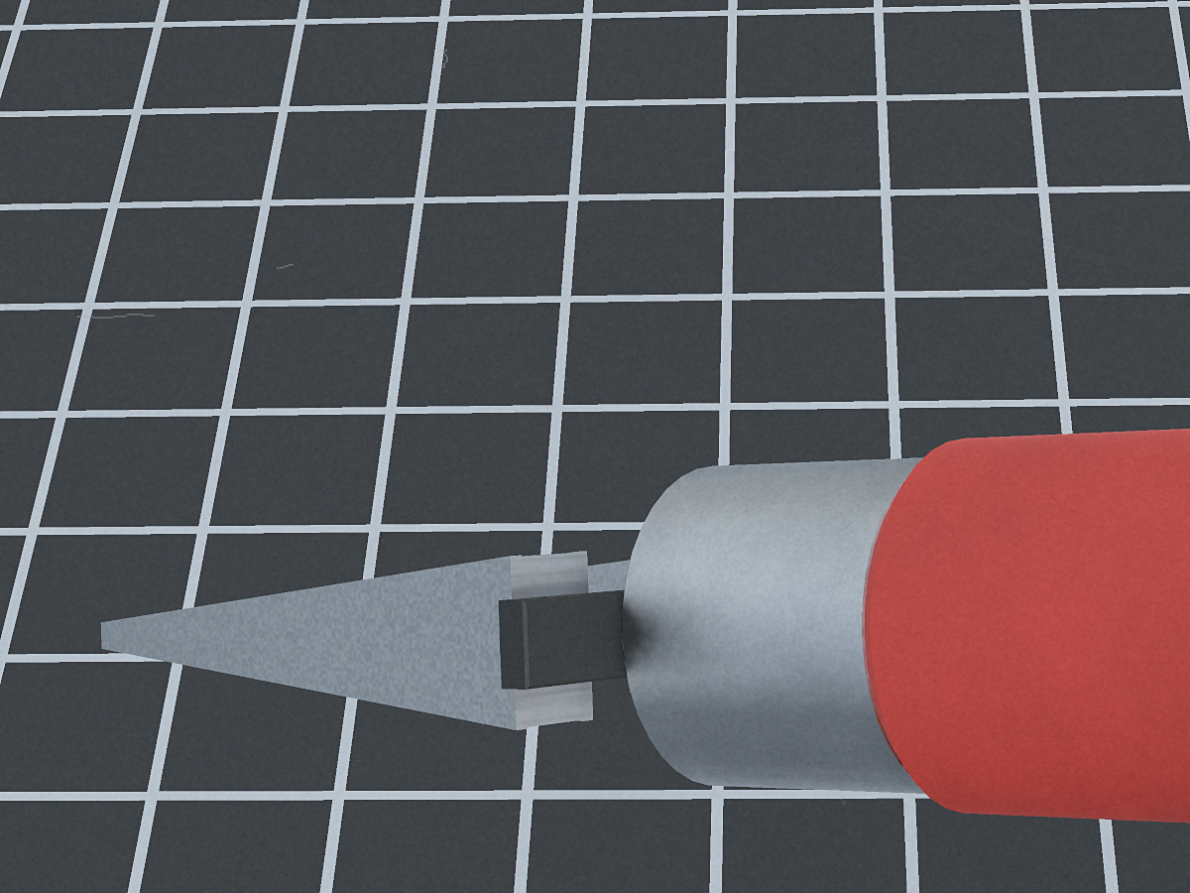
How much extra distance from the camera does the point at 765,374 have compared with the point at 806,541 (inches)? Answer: 18.5
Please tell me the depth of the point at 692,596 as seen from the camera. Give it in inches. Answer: 20.2
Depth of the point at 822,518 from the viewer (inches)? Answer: 19.9
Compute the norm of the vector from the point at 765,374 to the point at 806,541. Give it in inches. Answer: 18.6
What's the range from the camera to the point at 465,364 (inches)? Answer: 38.8
